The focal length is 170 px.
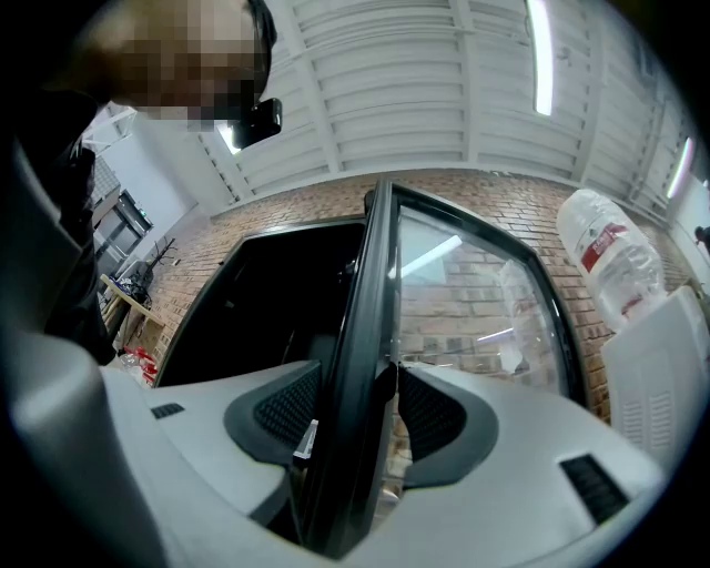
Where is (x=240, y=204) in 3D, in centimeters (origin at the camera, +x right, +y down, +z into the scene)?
(-161.8, -105.4, 194.9)

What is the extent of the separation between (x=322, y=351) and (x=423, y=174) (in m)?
1.47

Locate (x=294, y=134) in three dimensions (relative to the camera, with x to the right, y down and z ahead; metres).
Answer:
(-0.701, -1.660, 1.489)

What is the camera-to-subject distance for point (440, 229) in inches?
8.62

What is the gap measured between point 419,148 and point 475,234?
1854mm

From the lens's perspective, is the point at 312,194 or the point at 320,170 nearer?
the point at 312,194

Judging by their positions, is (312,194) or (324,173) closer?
(312,194)

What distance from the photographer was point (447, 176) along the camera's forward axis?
1.11 meters

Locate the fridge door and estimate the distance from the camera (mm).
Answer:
[357, 366], 97 mm

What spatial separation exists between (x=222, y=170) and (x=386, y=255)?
3139mm

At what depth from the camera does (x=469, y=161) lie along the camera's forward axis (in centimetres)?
130.3

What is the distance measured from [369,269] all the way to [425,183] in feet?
4.28

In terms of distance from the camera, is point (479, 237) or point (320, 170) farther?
point (320, 170)

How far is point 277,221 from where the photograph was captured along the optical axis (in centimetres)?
121.9

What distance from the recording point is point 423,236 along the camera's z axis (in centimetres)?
20.1

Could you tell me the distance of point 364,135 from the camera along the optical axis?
145.4 centimetres

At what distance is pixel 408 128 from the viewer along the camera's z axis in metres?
1.31

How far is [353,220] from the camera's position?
0.29 meters
